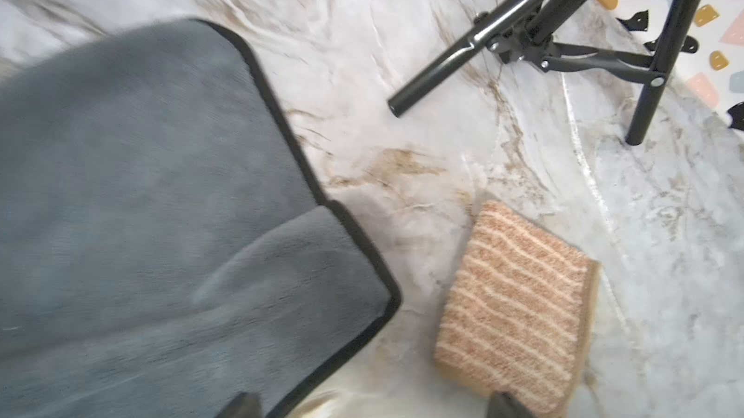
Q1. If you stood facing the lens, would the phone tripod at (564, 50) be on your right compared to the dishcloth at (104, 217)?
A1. No.

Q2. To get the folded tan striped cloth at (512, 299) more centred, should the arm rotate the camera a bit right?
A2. Yes.

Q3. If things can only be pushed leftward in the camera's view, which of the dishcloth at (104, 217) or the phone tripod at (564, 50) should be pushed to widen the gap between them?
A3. The dishcloth.

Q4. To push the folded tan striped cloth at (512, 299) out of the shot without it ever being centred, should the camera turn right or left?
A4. Left.

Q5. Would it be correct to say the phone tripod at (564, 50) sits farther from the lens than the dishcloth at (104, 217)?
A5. Yes.

